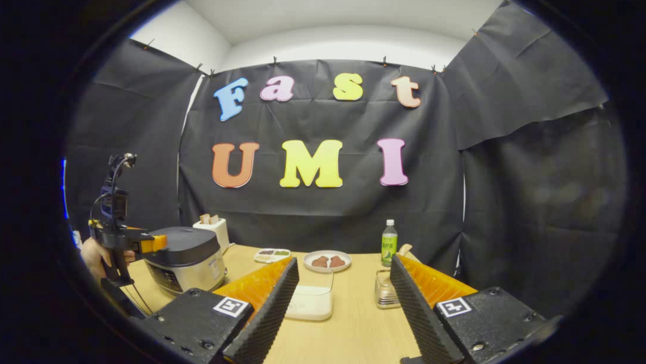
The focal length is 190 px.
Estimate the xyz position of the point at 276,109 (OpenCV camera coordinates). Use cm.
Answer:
(-31.0, -53.5, 112.5)

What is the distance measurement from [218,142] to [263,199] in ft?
1.698

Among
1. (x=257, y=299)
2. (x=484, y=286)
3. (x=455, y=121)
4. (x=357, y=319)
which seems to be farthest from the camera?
(x=455, y=121)

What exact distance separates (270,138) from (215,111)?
1.630ft

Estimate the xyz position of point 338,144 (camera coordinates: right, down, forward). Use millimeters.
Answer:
(89, -256, 1101)

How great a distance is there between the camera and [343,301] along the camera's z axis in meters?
0.433

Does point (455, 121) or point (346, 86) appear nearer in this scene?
point (455, 121)

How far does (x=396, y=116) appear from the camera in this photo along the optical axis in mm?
1066

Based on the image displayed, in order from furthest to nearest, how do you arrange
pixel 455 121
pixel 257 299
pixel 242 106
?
pixel 242 106
pixel 455 121
pixel 257 299

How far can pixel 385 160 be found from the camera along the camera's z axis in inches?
40.65

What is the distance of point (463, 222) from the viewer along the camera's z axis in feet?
2.917

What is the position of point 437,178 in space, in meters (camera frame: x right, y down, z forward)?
(0.674, -0.027, 0.966)

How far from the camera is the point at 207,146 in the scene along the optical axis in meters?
1.034

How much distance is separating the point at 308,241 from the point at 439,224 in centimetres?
77.6

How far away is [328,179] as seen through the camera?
1.073m

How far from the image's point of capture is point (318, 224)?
3.400 feet

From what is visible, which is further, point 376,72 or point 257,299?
point 376,72

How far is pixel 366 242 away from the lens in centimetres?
99.8

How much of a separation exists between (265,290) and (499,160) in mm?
1053

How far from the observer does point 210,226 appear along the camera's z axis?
2.330 ft

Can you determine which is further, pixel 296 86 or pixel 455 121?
pixel 296 86

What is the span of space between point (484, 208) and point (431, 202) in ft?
1.091

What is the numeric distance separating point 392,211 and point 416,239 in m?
0.245
